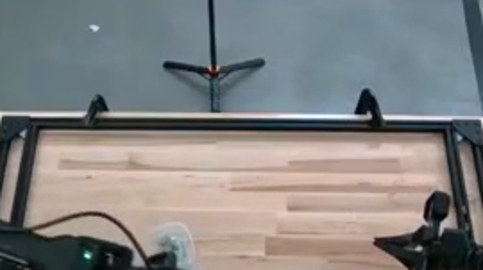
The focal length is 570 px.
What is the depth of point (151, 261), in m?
0.900
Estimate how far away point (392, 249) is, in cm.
89.0
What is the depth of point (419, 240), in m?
0.874
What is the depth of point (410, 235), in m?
0.889
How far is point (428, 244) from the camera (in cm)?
89.4
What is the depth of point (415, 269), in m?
0.865
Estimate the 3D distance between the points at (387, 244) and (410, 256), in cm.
4.0
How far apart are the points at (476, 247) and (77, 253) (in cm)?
58.7
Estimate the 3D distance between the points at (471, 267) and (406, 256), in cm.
9.4
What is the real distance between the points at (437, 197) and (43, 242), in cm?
58.5
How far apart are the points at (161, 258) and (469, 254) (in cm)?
46.9
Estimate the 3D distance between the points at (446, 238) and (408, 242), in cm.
7.5
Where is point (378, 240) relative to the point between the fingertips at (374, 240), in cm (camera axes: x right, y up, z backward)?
0.4, 0.0, 0.6
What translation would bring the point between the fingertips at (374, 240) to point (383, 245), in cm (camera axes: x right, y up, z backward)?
1.1, -0.8, 1.1
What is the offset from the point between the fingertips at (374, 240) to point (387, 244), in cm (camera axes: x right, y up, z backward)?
1.7, -0.5, 1.2
